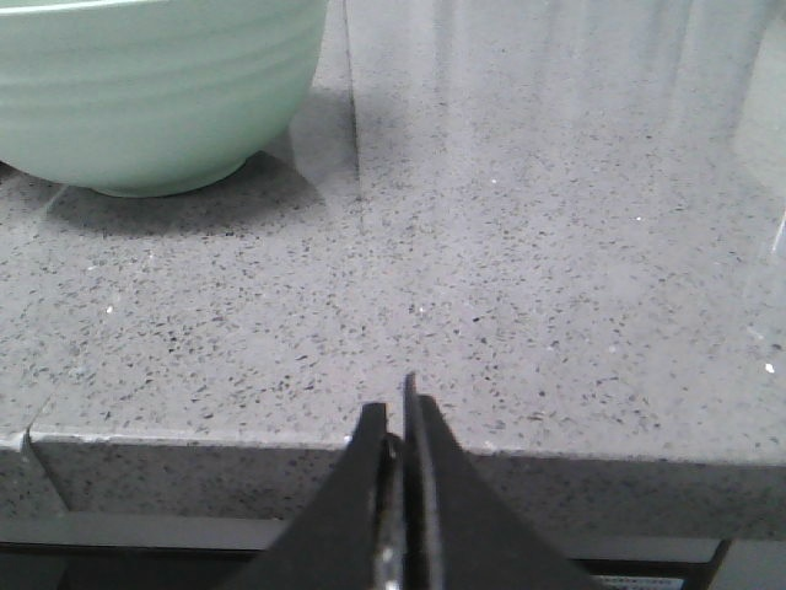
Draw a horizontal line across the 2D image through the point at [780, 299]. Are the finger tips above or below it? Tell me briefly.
In the 2D image, the finger tips are below the point at [780, 299].
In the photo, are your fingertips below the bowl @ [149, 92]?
Yes.
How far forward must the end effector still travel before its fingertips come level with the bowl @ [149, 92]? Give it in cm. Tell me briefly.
Roughly 13.5cm.
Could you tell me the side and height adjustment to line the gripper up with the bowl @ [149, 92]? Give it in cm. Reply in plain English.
9.2cm to the left and 5.7cm up to line up with the bowl @ [149, 92].
